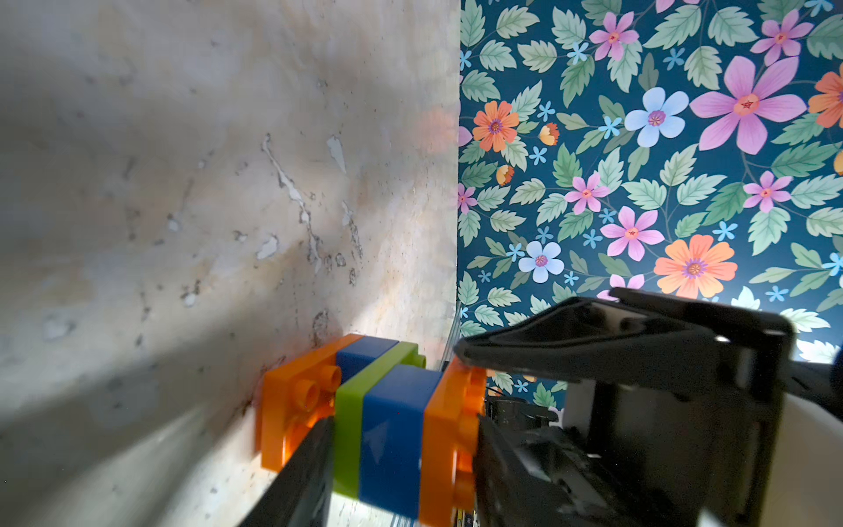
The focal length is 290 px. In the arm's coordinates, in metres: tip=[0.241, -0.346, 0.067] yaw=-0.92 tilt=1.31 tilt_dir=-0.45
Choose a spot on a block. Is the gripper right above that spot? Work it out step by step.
Block: at (388, 410)
Where the gripper would land: (407, 432)
Error right in the picture ≈ -0.011 m
Error up in the picture ≈ 0.011 m
Picture right, in the arm's axes = (cos(yaw), sin(yaw)) = (cos(-0.92), sin(-0.92)) = (0.606, -0.796)
Picture up, in the arm's axes = (-sin(yaw), cos(yaw)) = (0.796, 0.606)
Move = error right × picture right + error up × picture up = -0.011 × (0.606, -0.796) + 0.011 × (0.796, 0.606) = (0.002, 0.015) m
Target = tip + move = (0.241, -0.346) + (0.002, 0.015) = (0.243, -0.331) m
Distance to move = √(0.002² + 0.015²) = 0.015 m
Lined up (within 0.02 m)? 0.015 < 0.02, so yes
